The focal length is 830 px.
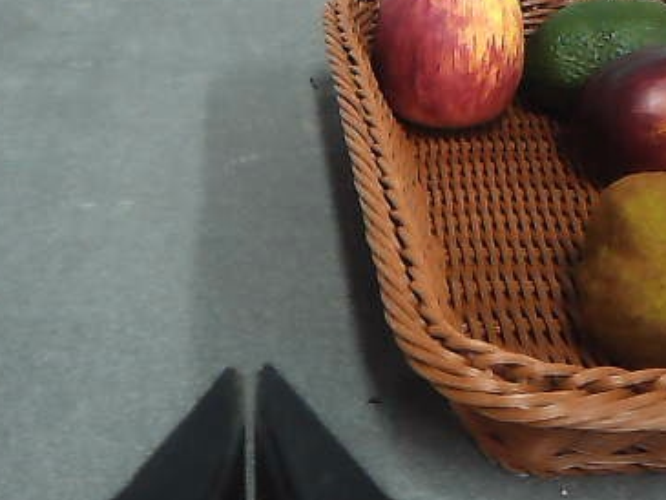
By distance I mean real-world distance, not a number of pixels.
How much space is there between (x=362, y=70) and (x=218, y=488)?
10.95 inches

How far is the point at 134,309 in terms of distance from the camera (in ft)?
1.015

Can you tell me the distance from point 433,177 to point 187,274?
122 mm

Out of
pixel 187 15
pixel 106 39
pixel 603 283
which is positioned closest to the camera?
pixel 603 283

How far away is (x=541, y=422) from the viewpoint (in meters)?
0.207

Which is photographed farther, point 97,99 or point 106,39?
point 106,39

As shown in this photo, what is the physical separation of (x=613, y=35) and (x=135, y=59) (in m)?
0.266

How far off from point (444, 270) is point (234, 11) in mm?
314

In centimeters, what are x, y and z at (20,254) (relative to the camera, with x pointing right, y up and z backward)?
(-12.7, -0.2, -33.0)

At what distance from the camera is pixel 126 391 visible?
276mm

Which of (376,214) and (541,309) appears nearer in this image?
(376,214)

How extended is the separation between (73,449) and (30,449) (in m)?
0.014

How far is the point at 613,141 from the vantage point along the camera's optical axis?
0.353 meters

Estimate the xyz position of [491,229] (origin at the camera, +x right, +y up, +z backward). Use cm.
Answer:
(6.4, 0.9, -34.7)

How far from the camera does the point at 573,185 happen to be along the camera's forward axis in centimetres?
37.6

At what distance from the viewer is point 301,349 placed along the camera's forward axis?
0.299 m

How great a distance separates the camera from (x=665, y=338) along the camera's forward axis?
256 mm

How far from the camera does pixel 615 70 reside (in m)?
0.361

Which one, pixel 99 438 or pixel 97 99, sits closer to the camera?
pixel 99 438

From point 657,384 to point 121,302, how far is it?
0.615 ft

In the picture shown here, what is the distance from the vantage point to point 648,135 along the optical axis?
1.123ft

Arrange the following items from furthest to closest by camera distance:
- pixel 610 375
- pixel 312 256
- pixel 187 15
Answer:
pixel 187 15 → pixel 312 256 → pixel 610 375

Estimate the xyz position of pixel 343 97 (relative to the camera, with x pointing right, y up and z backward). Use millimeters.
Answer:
(4, 61, -329)
